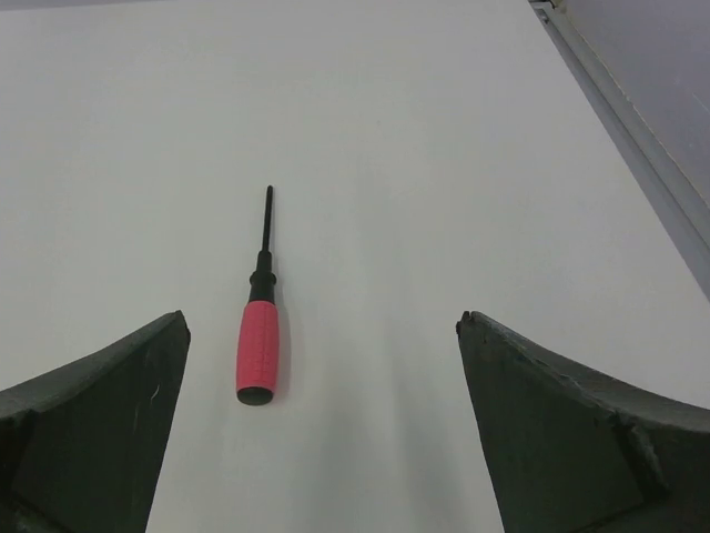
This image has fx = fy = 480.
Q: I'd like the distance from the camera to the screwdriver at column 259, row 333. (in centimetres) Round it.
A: about 25 centimetres
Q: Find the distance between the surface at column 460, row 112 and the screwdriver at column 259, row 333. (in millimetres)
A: about 252 millimetres
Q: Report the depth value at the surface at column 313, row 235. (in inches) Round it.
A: about 12 inches
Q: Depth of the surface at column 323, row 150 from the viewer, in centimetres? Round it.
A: about 36 centimetres
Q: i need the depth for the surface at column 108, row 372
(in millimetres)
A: about 93 millimetres
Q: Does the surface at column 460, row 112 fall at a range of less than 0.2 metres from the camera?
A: no
